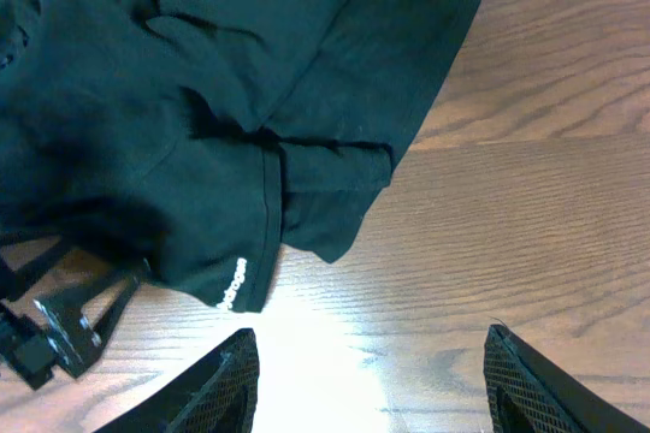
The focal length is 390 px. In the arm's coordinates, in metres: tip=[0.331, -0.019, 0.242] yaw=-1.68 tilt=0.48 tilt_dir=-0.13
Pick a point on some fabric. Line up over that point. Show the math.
Fabric: pixel (205, 122)
Where the gripper would land: (367, 268)
Error right in the image ≈ -0.140 m
Error up in the image ≈ 0.126 m
Image right, in the arm's axes = (cos(yaw), sin(yaw)) = (cos(-1.68), sin(-1.68)) = (-0.109, -0.994)
Image up, in the arm's axes = (-sin(yaw), cos(yaw)) = (0.994, -0.109)
Move = error right × image right + error up × image up = -0.140 × (-0.109, -0.994) + 0.126 × (0.994, -0.109) = (0.141, 0.125) m
Target = tip + move = (0.331, -0.019) + (0.141, 0.125) = (0.472, 0.106) m
Length of the move = √(0.141² + 0.125²) = 0.188 m
Lined up to begin with (within 0.02 m)? 0.188 ≥ 0.02, so no
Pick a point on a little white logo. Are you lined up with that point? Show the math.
Little white logo: pixel (240, 277)
Where the gripper would land: (367, 268)
Error right in the image ≈ -0.109 m
Error up in the image ≈ -0.008 m
Image right, in the arm's axes = (cos(yaw), sin(yaw)) = (cos(-1.68), sin(-1.68)) = (-0.109, -0.994)
Image up, in the arm's axes = (-sin(yaw), cos(yaw)) = (0.994, -0.109)
Move = error right × image right + error up × image up = -0.109 × (-0.109, -0.994) + (-0.008) × (0.994, -0.109) = (0.004, 0.109) m
Target = tip + move = (0.331, -0.019) + (0.004, 0.109) = (0.335, 0.090) m
Length of the move = √(0.004² + 0.109²) = 0.109 m
Lined up (within 0.02 m)? 0.109 ≥ 0.02, so no
